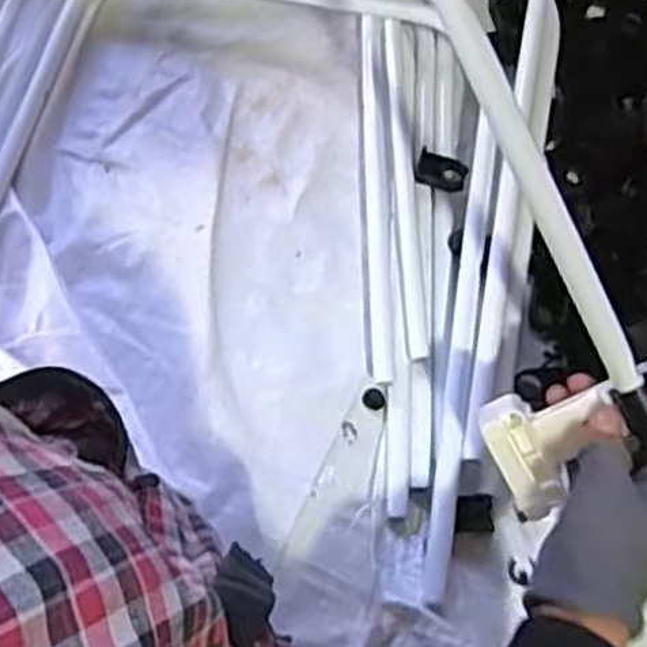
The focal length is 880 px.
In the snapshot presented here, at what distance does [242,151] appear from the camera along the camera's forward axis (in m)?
0.723

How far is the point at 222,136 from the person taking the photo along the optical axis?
72.4 centimetres

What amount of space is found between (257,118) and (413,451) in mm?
307

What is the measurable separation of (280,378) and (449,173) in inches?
8.44

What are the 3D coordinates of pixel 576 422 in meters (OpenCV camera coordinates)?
(0.144, 0.055, 0.510)

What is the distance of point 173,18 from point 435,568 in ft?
1.667

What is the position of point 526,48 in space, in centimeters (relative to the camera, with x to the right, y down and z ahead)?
(17.1, -23.1, 72.2)

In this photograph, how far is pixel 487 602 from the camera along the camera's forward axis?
608 mm

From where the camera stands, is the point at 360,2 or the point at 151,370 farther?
the point at 360,2

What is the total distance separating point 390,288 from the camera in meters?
0.682

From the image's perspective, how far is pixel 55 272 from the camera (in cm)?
66.6

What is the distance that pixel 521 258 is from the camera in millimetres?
655

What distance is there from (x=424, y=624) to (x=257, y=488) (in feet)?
0.450

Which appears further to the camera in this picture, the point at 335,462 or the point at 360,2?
the point at 360,2

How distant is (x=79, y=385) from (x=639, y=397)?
0.301 metres

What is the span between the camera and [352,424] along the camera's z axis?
64.8 centimetres

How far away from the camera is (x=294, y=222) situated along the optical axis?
0.705 metres

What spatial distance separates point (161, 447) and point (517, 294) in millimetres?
281

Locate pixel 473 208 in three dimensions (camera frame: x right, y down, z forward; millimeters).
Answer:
(113, -87, 660)

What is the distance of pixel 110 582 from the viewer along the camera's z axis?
23.1cm
